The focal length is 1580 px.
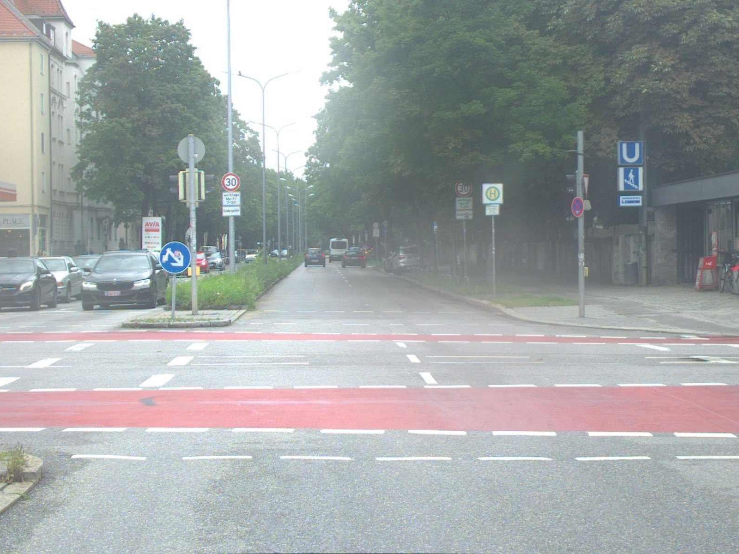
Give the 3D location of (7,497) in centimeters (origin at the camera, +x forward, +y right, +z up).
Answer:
(926, -213, -129)

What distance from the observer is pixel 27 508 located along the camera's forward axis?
900cm

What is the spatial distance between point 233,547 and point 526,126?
3980cm

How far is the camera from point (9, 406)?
15.1 meters

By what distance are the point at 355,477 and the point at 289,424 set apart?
3.03m

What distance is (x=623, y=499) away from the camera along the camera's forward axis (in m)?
9.76

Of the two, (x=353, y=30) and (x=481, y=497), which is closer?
(x=481, y=497)

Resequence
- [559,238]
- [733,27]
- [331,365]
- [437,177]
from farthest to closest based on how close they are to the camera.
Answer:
[559,238] > [437,177] > [733,27] > [331,365]

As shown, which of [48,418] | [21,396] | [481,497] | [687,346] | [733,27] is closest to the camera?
[481,497]

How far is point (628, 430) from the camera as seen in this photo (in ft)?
43.4

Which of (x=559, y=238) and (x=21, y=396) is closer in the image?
(x=21, y=396)

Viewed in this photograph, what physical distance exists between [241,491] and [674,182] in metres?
41.7

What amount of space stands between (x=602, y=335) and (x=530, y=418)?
13460 millimetres

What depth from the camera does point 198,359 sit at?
69.3 ft

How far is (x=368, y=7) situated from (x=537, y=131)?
27.7 metres

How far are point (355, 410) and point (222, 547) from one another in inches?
266

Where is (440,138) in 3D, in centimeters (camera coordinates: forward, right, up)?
(4915, 221, 428)

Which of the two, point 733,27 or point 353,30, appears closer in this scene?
point 733,27

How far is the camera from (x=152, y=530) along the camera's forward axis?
27.5 feet

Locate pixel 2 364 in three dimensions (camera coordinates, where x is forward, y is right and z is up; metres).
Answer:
(20.51, -4.78, -1.13)

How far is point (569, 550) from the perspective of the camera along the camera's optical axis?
8021mm

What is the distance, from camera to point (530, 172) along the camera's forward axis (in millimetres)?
48722

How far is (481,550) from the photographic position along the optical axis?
8.00 m
